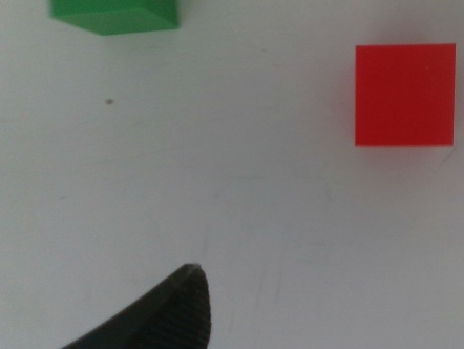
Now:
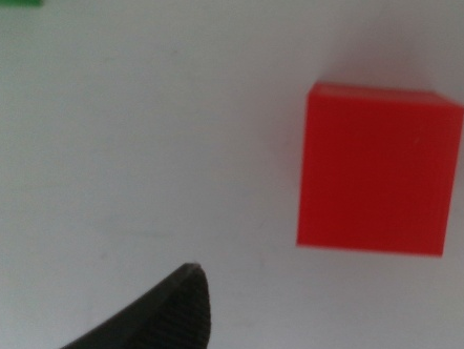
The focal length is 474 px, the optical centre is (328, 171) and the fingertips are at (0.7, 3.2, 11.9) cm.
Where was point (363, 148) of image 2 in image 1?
[393, 77]
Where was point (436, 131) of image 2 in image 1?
[439, 62]
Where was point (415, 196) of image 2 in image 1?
[430, 106]
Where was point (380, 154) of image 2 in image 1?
[404, 80]
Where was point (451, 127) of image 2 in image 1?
[448, 57]
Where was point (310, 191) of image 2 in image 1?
[362, 109]
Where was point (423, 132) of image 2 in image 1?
[431, 63]
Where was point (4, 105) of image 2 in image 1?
[152, 95]
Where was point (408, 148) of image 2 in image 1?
[422, 75]
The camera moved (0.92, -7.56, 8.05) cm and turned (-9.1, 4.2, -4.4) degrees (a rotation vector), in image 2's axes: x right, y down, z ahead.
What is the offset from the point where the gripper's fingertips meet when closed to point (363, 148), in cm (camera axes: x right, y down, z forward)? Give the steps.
Same point in image 1: (393, 77)
Lens distortion: small
With the camera's turn undone = (393, 77) rotated by (9.1, -4.2, 4.4) degrees = (370, 1)
Shift in y = 1 - 148 = -147 px
Pixels from centre = 1 - 171 = -170 px
Depth = (focal length × move down - pixels from centre × move ahead) / shift = (474 × (-7.56) - (-170) × 8.05) / (-147) = (-3583.44 - (-1368.5)) / (-147) = -2214.94 / (-147) = 15.1 cm
Right of the camera = (x - centre x) × depth / focal length = (363 - 328) × 15.1 / 474 = 1.1 cm
Down from the camera = (y - centre y) × depth / focal length = (148 - 171) × 15.1 / 474 = -0.7 cm
From the fingertips = (right, down, depth) - fingertips = (1.1, -0.7, 15.1) - (0.7, 3.2, 11.9) = (0.4, -3.9, 3.2) cm
If I closed now, would that point be between the fingertips? no
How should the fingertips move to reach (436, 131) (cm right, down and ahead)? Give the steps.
Same point in image 1: (439, 62)
Lens distortion: small
With the camera's turn undone = (439, 62) rotated by (9.1, -4.2, 4.4) degrees = (419, -11)
Shift in y = -11 - 131 = -142 px
Pixels from centre = -11 - 171 = -182 px
Depth = (focal length × move down - pixels from centre × move ahead) / shift = (474 × (-7.56) - (-182) × 8.05) / (-142) = (-3583.44 - (-1465.1)) / (-142) = -2118.34 / (-142) = 14.9 cm
Right of the camera = (x - centre x) × depth / focal length = (436 - 328) × 14.9 / 474 = 3.4 cm
Down from the camera = (y - centre y) × depth / focal length = (131 - 171) × 14.9 / 474 = -1.3 cm
From the fingertips = (right, down, depth) - fingertips = (3.4, -1.3, 14.9) - (0.7, 3.2, 11.9) = (2.7, -4.5, 3.0) cm
If I closed now, would that point be between the fingertips? no
